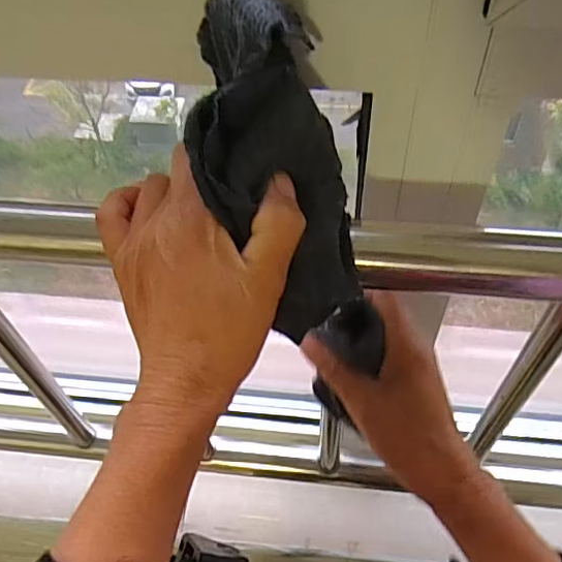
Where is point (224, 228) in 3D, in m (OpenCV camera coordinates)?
(-0.025, -0.024, 0.262)

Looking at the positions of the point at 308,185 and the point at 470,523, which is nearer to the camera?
the point at 308,185

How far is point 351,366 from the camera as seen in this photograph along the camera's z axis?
1.124ft

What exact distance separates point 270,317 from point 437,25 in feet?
0.512

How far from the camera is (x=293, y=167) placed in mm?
276

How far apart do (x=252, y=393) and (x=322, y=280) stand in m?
0.398

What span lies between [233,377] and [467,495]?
0.154 meters

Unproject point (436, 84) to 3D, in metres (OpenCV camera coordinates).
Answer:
(0.079, -0.100, 0.290)

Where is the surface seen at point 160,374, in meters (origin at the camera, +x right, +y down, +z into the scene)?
(-0.053, 0.041, 0.258)

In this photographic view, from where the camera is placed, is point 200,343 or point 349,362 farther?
point 349,362

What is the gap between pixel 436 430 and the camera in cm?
32.7

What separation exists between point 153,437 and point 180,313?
0.053 m

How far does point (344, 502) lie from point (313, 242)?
1.588 ft

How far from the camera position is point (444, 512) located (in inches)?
12.73

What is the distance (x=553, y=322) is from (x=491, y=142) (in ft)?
0.376

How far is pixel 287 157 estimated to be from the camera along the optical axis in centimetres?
27.2

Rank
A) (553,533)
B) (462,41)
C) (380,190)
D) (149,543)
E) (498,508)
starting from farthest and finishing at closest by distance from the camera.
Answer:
(553,533) > (380,190) > (498,508) > (462,41) > (149,543)

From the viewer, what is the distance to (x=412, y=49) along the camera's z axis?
27.7 centimetres

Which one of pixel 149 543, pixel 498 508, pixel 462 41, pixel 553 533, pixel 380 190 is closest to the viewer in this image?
pixel 149 543

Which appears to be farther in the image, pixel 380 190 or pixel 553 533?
pixel 553 533

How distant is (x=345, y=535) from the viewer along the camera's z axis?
0.661 m

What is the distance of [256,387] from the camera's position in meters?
0.654

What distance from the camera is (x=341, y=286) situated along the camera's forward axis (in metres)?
0.283
